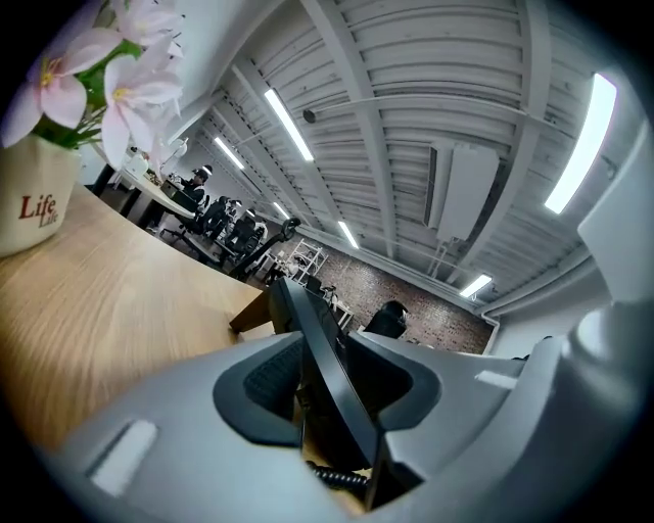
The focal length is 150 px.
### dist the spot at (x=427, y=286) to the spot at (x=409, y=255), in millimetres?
It comes to 952 mm.

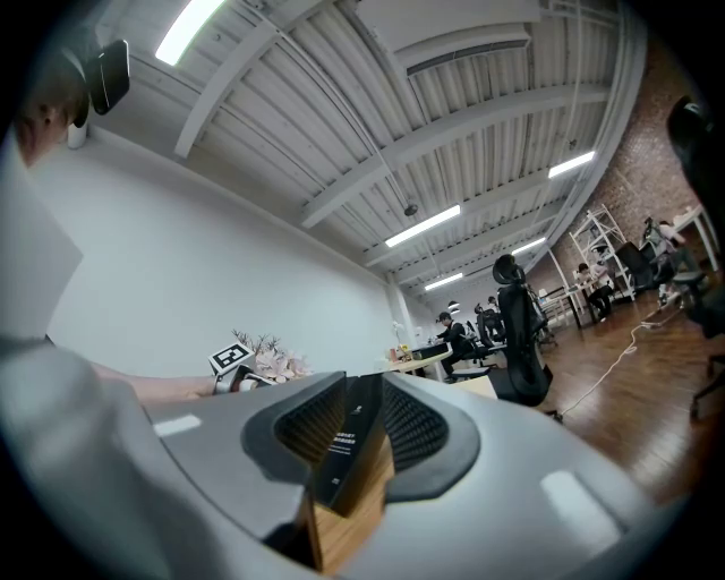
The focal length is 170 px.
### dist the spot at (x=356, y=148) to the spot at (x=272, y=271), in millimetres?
It comes to 1685 mm.

